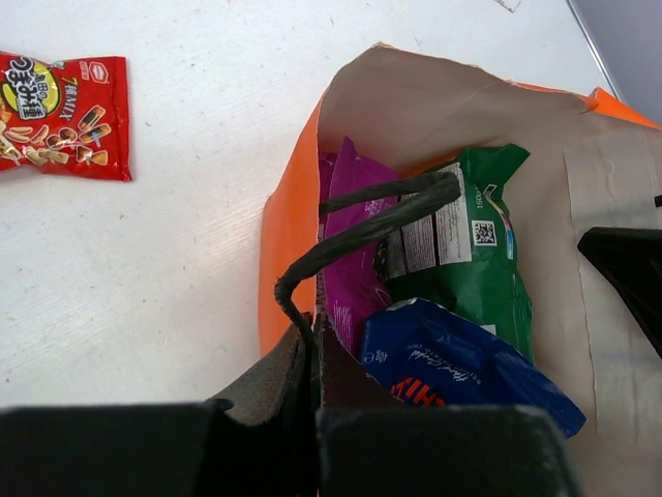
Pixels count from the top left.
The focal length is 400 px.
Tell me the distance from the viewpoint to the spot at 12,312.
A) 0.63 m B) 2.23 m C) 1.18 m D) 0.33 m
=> D)
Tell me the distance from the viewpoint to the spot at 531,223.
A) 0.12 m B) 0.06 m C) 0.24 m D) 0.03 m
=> C)
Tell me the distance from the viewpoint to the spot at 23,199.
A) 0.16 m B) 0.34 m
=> B)
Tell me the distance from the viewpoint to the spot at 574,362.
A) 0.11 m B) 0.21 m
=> B)
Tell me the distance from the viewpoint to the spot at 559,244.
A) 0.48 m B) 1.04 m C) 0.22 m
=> C)
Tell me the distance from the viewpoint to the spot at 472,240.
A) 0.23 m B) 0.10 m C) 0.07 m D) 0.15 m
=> A)
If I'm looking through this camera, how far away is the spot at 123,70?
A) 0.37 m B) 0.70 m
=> A)
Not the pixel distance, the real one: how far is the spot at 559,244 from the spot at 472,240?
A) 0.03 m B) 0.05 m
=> B)
